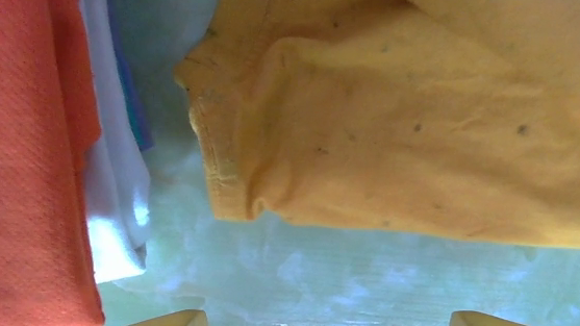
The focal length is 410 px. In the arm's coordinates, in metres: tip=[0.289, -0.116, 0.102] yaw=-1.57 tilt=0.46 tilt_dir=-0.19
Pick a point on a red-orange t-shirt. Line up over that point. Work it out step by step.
Red-orange t-shirt: pixel (36, 136)
Spot straight below the gripper: (310, 232)
Gap right in the image ≈ -0.074 m
Gap up in the image ≈ 0.039 m
Image right, in the arm's axes = (cos(yaw), sin(yaw)) = (cos(-1.57), sin(-1.57)) = (0.001, -1.000)
Image up, in the arm's axes = (-sin(yaw), cos(yaw)) = (1.000, 0.001)
Move = gap right · image right + gap up · image up = -0.074 · (0.001, -1.000) + 0.039 · (1.000, 0.001) = (0.039, 0.074) m
Goal = tip + move = (0.289, -0.116) + (0.039, 0.074) = (0.328, -0.042) m
Distance to move = √(0.039² + 0.074²) = 0.084 m
Lined up before moving (within 0.02 m)? 0.084 ≥ 0.02, so no
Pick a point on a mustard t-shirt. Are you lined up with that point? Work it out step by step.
Mustard t-shirt: pixel (427, 105)
Spot straight below the gripper: (310, 232)
Gap right in the image ≈ 0.047 m
Gap up in the image ≈ 0.056 m
Image right, in the arm's axes = (cos(yaw), sin(yaw)) = (cos(-1.57), sin(-1.57)) = (0.001, -1.000)
Image up, in the arm's axes = (-sin(yaw), cos(yaw)) = (1.000, 0.001)
Move = gap right · image right + gap up · image up = 0.047 · (0.001, -1.000) + 0.056 · (1.000, 0.001) = (0.056, -0.047) m
Goal = tip + move = (0.289, -0.116) + (0.056, -0.047) = (0.345, -0.163) m
Distance to move = √(0.056² + (-0.047)²) = 0.073 m
Lined up (within 0.02 m)? 0.073 ≥ 0.02, so no
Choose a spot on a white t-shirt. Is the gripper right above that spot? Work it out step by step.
White t-shirt: pixel (117, 199)
Spot straight below the gripper: (310, 232)
Gap right in the image ≈ -0.066 m
Gap up in the image ≈ 0.020 m
Image right, in the arm's axes = (cos(yaw), sin(yaw)) = (cos(-1.57), sin(-1.57)) = (0.001, -1.000)
Image up, in the arm's axes = (-sin(yaw), cos(yaw)) = (1.000, 0.001)
Move = gap right · image right + gap up · image up = -0.066 · (0.001, -1.000) + 0.020 · (1.000, 0.001) = (0.020, 0.066) m
Goal = tip + move = (0.289, -0.116) + (0.020, 0.066) = (0.309, -0.050) m
Distance to move = √(0.020² + 0.066²) = 0.069 m
Lined up (within 0.02 m)? 0.069 ≥ 0.02, so no
